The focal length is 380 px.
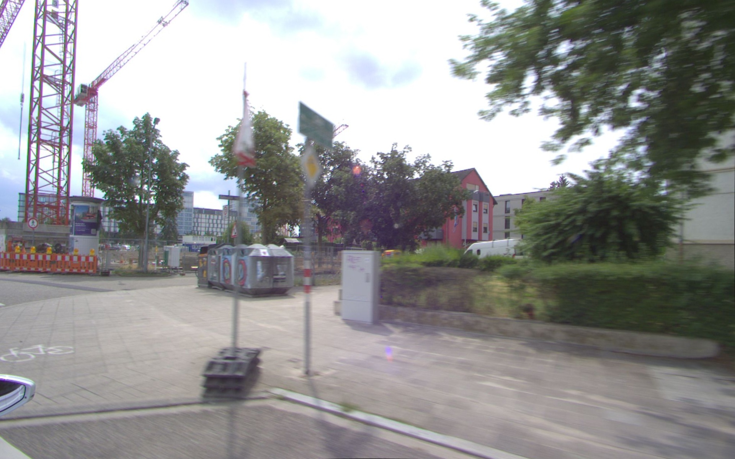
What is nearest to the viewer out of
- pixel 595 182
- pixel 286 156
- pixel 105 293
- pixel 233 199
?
pixel 595 182

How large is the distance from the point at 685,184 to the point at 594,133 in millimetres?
2015

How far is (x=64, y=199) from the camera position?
2885 centimetres

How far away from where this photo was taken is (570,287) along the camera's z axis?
6343mm

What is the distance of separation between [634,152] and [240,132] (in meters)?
6.83

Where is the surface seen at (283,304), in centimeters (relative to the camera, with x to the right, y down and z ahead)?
(-225, 174, 1002)

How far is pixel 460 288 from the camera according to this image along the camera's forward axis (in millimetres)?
7480

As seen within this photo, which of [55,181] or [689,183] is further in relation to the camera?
[55,181]

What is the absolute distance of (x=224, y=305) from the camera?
386 inches

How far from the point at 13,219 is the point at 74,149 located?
641 centimetres

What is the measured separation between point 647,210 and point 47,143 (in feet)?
121

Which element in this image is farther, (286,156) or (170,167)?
(170,167)

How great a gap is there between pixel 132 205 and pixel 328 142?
2222 cm

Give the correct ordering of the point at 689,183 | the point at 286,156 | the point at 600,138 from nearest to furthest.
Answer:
the point at 689,183, the point at 600,138, the point at 286,156

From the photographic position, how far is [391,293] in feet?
26.9

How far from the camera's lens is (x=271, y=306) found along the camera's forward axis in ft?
31.3

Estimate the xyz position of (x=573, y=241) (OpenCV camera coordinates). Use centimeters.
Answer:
(536, 12, 983)

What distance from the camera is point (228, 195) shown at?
17110mm

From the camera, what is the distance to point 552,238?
400 inches

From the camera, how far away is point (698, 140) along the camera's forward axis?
16.4ft

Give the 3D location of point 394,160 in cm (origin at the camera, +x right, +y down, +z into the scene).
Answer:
(161, -443, 2291)

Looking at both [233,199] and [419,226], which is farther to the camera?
[419,226]

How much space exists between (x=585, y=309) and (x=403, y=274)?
132 inches
